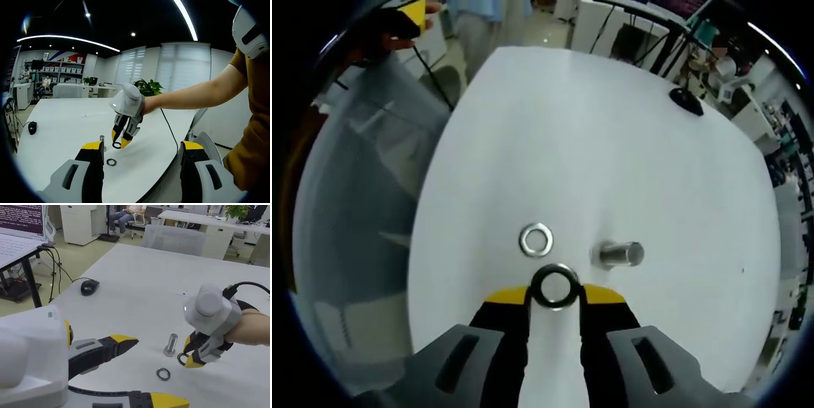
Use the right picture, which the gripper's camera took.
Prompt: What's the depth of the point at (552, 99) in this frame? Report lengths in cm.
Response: Approximately 23.7 cm.

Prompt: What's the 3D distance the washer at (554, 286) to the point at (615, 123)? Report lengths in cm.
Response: Around 23.3 cm.

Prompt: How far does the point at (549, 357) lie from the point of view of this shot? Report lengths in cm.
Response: It's 14.6 cm away.

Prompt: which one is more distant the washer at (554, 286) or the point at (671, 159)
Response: Farther: the point at (671, 159)

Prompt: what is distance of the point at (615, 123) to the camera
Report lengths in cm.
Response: Close to 23.3 cm.

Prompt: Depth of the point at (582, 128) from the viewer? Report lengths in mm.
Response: Close to 225 mm.

